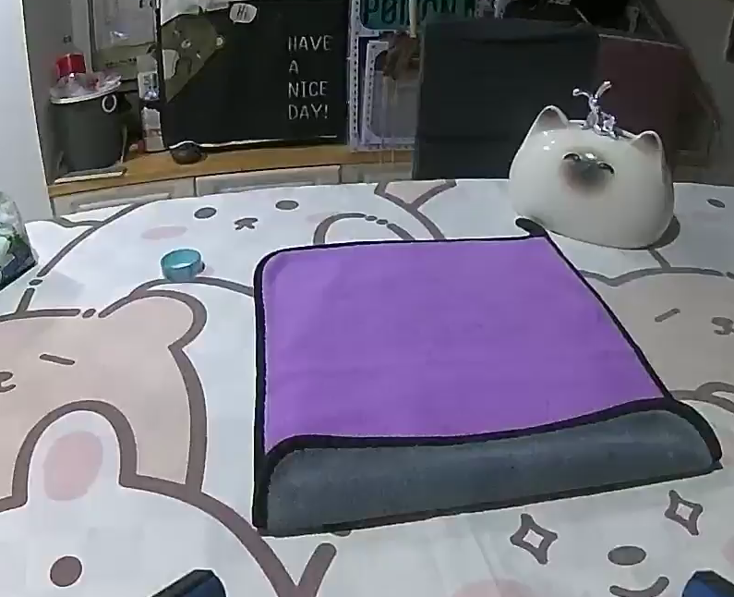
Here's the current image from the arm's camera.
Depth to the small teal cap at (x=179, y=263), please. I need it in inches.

24.4 in

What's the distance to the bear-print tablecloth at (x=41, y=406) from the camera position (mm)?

466 mm

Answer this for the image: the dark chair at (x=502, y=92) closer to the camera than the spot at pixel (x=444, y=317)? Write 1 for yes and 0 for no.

0

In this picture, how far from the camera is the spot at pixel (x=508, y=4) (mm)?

2035 mm

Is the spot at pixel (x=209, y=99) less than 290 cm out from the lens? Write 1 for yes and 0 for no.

1

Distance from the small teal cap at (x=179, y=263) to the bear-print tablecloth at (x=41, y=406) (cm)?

19.9 cm

